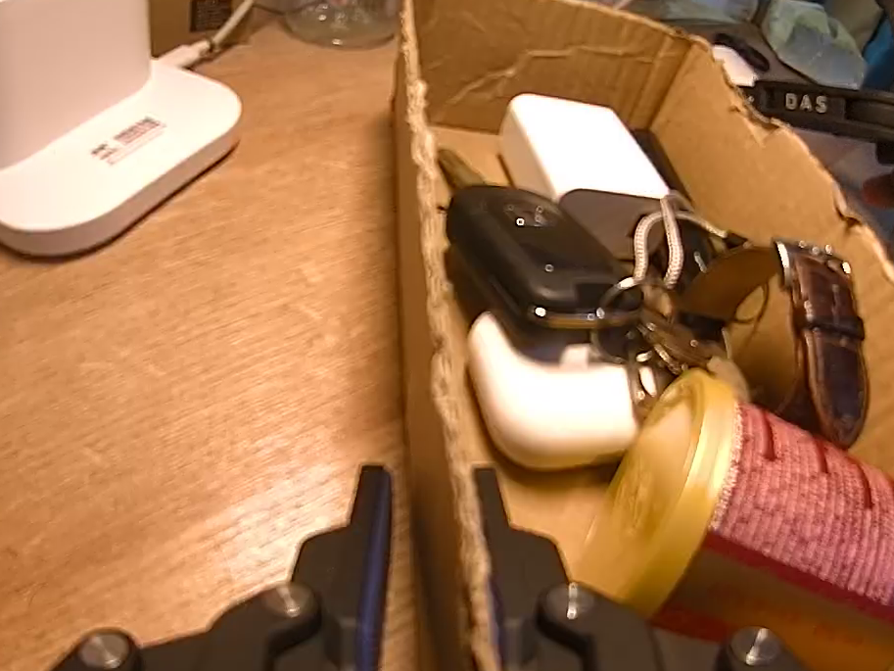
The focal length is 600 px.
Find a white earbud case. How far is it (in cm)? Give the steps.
Position in the image: (546, 406)
Edges: (524, 468), (565, 348)
Apparent span = sqrt((565 - 524)^2 + (468 - 348)^2) = 127 px
True span: about 3.0 cm
Distance = focal length * true span / apparent span = 600 * 3.0 / 127 = 14.2 cm
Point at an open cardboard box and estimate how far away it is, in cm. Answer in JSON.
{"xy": [748, 135], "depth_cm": 18.1}
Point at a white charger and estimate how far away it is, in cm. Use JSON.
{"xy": [576, 145], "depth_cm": 18.9}
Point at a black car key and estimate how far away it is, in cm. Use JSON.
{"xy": [523, 257], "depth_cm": 13.9}
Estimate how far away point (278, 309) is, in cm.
16.2
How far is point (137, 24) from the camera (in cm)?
18.0
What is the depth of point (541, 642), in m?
0.072
